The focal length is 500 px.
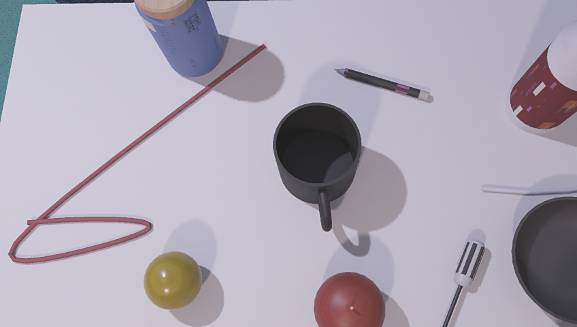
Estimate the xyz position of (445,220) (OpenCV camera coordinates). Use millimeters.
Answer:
(164, 59, 527)

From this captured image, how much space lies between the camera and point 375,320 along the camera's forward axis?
452 mm

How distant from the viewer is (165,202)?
550mm

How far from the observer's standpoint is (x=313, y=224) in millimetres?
534

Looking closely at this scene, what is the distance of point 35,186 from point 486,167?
49.8cm

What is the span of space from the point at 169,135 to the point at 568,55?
40.5cm

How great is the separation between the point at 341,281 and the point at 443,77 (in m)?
0.265

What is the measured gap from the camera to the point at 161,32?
19.38 inches

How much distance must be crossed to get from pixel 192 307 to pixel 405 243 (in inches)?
9.06

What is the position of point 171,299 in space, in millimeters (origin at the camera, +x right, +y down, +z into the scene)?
(-109, 127, 472)

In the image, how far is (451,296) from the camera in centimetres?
50.5

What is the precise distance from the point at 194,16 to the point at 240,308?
29.5cm

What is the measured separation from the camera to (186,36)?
0.503 m

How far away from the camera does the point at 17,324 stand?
0.522 m

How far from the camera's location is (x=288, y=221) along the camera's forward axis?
536 millimetres

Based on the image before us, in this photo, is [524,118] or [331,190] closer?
[331,190]

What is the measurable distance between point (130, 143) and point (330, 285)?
27.5cm

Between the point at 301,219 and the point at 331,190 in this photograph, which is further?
the point at 301,219

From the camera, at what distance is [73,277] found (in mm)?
533

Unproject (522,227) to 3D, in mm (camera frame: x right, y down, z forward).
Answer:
(232, 63, 499)
